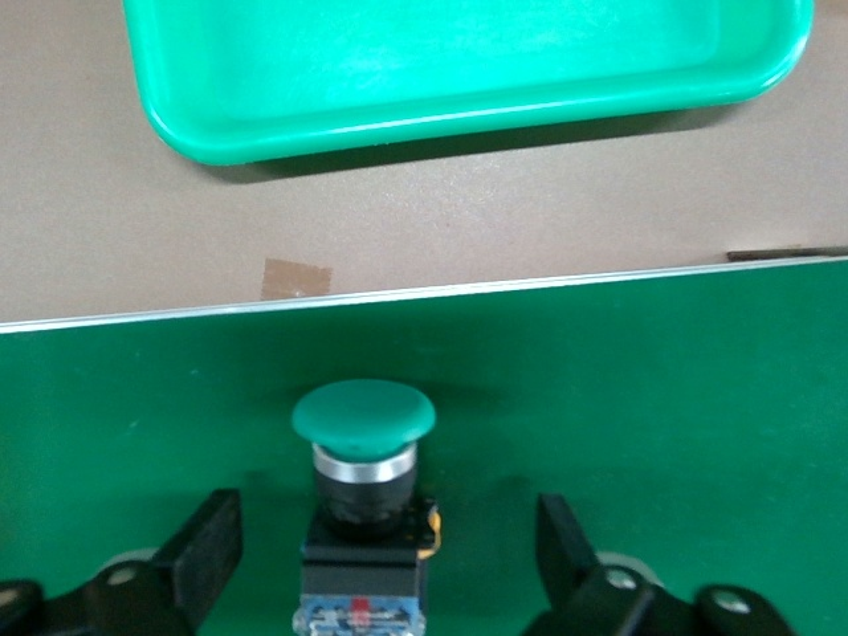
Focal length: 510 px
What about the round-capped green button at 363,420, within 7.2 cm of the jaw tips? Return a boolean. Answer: True
